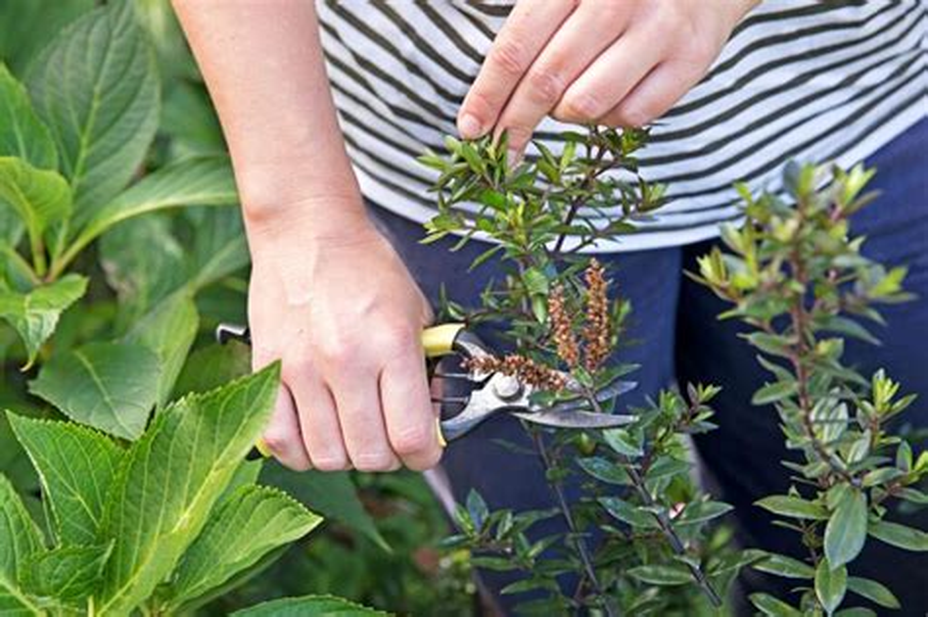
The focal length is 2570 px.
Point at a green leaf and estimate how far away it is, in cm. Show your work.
Location: (165, 194)
Opposite edges: (69, 249), (230, 171)
Span in the image = √((230 − 69)² + (249 − 171)²) = 179 px
Actual span ≈ 10.6 cm
Depth = focal length × actual span ÷ span in the image = 2570 × 10.6 ÷ 179 = 152.2 cm
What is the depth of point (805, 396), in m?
1.041
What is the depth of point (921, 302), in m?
1.376
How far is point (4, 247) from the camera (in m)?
1.490
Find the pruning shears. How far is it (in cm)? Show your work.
Location: (490, 386)
Opposite edges: (220, 328), (631, 418)
Span in the image = √((631 − 220)² + (418 − 328)²) = 421 px
Actual span ≈ 19.6 cm
Depth = focal length × actual span ÷ span in the image = 2570 × 19.6 ÷ 421 = 119.6 cm
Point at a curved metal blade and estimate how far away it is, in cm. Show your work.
Location: (576, 420)
Opposite edges: (513, 414), (631, 422)
Span in the image = √((631 − 513)² + (422 − 414)²) = 118 px
Actual span ≈ 5.4 cm
Depth = focal length × actual span ÷ span in the image = 2570 × 5.4 ÷ 118 = 117.6 cm
